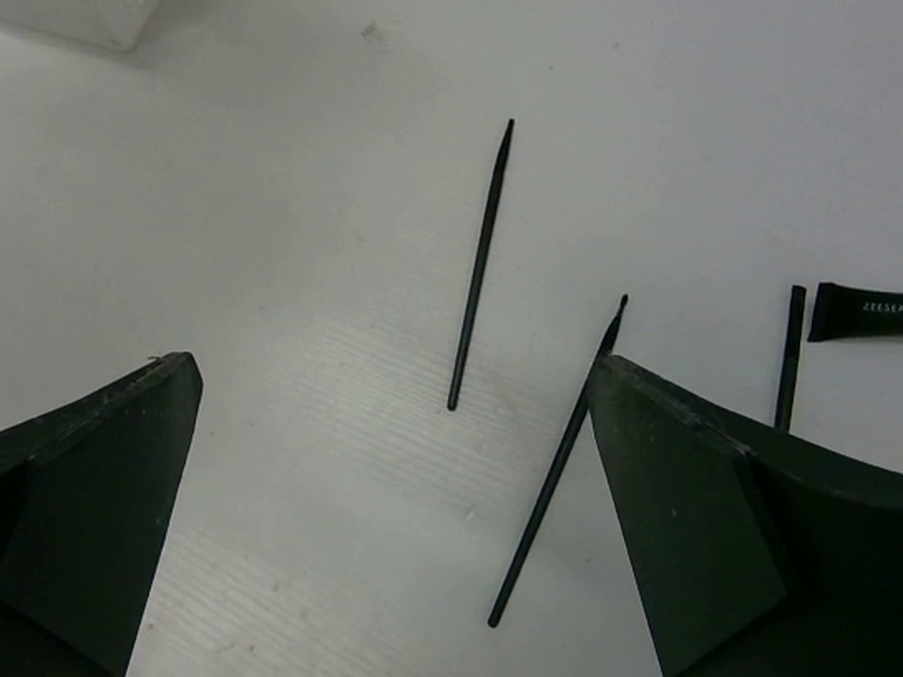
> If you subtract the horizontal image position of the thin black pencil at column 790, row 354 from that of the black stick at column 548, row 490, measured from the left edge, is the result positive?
no
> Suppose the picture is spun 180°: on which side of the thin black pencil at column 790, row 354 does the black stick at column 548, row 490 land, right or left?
right
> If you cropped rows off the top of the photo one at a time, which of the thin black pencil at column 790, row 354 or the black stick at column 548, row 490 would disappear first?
the thin black pencil
